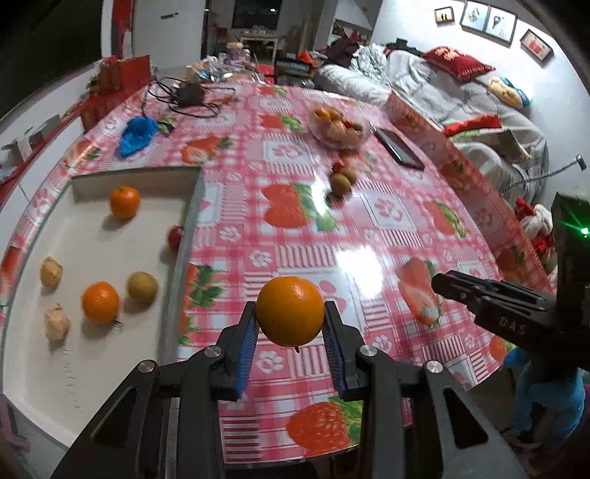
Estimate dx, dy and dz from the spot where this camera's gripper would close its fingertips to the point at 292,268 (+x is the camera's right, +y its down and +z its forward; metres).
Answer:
(0.003, -0.019, 0.075)

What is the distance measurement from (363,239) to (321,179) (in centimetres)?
10.5

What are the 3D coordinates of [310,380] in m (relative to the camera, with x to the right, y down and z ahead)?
(0.016, 0.096, 0.150)

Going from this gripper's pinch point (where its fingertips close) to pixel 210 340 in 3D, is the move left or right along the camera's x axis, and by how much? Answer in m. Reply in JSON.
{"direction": "left", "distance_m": 0.060}

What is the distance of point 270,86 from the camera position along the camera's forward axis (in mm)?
547

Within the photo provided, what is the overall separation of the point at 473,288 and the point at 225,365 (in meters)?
0.185

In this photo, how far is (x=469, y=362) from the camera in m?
0.167

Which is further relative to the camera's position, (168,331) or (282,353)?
(282,353)

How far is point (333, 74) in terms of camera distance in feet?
5.663

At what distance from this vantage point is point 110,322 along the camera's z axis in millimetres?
138

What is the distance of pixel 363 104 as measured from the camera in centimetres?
59.8

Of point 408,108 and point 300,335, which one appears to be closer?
point 300,335

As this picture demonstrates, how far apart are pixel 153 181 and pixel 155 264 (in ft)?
0.351

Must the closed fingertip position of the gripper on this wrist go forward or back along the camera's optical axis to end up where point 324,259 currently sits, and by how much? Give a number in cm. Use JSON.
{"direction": "forward", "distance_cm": 8.6}

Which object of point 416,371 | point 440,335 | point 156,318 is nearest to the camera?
point 416,371

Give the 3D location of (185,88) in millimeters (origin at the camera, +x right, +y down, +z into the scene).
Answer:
(-233, -365, 372)

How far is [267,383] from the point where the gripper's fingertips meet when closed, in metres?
0.064

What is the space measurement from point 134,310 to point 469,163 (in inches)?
23.54

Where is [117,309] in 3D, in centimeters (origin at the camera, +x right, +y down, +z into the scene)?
(-13.2, 4.5, 13.4)

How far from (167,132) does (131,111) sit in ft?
0.650

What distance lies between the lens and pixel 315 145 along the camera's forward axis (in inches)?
13.78

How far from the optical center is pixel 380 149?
0.401 metres

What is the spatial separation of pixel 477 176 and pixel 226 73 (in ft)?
3.221

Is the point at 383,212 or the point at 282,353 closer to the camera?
the point at 282,353

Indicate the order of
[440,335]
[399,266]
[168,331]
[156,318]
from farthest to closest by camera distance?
[399,266] → [440,335] → [156,318] → [168,331]

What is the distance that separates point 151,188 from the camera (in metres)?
0.224

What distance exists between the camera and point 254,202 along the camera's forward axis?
246 millimetres
